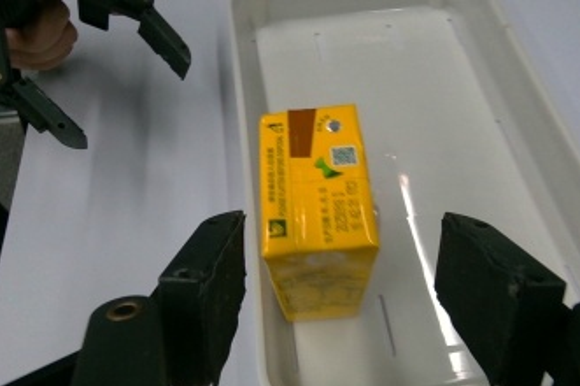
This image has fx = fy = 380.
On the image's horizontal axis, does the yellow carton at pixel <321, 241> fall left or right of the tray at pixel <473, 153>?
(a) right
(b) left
(b)
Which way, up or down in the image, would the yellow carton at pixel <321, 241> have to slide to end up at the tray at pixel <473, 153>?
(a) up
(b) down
(a)
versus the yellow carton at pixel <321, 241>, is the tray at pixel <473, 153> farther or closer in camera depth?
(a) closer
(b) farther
(b)
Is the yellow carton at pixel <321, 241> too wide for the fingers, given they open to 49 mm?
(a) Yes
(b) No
(b)
